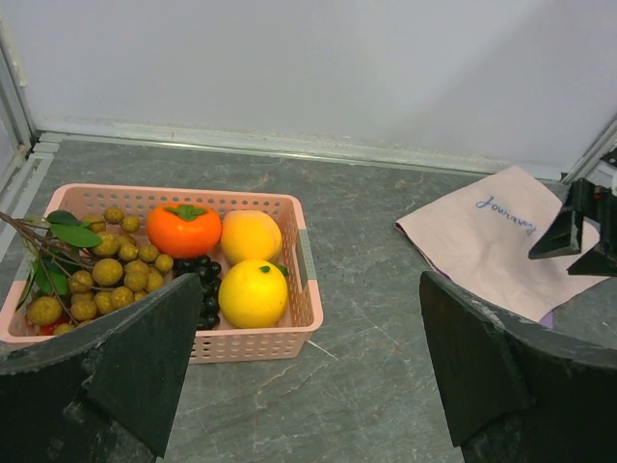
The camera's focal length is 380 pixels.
Operator: To be placed on the pink basket at (228, 342), does the persimmon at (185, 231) have to go down or up in the frame?
Robot: Down.
Operator: Which sideways direction is toward the pink basket at (228, 342) for the gripper, left or right?
Robot: Left.
Operator: Right or left — which way should the gripper go to line up with the persimmon?
Robot: Left.
